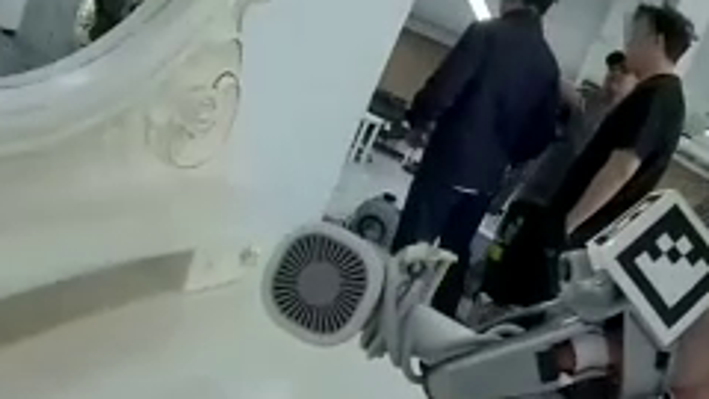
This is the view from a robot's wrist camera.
the dryer camera depth: 26.9 cm
the dryer aperture needed: 7.0 cm
